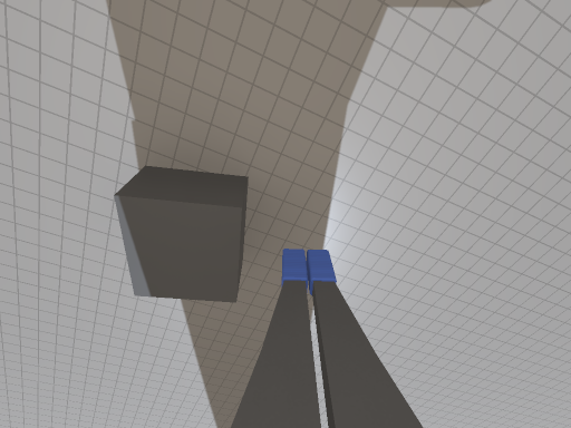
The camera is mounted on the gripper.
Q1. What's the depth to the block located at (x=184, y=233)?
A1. 10.7 centimetres

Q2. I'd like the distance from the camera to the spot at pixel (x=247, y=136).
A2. 11.6 centimetres

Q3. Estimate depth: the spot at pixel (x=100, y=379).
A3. 20.4 centimetres

